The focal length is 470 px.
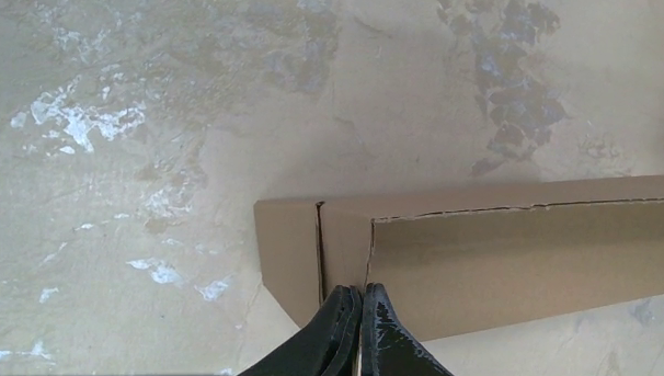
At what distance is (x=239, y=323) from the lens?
1.195 ft

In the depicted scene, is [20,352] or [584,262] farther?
[20,352]

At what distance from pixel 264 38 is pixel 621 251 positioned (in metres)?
0.284

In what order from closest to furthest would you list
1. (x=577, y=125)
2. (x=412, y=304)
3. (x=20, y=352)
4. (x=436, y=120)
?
(x=412, y=304)
(x=20, y=352)
(x=436, y=120)
(x=577, y=125)

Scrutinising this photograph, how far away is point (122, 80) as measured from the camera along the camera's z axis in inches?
13.69

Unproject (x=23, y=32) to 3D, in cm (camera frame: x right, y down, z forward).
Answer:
(-19.9, -10.0, 33.6)

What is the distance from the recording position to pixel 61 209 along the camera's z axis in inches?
13.36

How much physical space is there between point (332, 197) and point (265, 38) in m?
0.130

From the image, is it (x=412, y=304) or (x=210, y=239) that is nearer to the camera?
(x=412, y=304)

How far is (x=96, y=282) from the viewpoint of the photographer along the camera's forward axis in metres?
0.344

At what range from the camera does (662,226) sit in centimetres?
22.0

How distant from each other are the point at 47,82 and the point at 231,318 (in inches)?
8.01

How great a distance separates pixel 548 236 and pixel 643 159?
0.331 metres

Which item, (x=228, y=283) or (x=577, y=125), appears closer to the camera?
(x=228, y=283)

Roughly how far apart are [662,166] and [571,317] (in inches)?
7.48

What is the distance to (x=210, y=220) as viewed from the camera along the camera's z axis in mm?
360

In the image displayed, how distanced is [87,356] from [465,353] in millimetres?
299

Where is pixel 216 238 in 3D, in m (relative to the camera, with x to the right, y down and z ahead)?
(-0.085, 0.038, 0.361)

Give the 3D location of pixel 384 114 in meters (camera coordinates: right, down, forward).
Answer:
(0.044, -0.060, 0.390)

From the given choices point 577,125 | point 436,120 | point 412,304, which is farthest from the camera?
point 577,125

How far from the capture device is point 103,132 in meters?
0.345

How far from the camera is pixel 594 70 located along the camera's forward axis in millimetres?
437

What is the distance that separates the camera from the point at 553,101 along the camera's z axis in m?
0.426
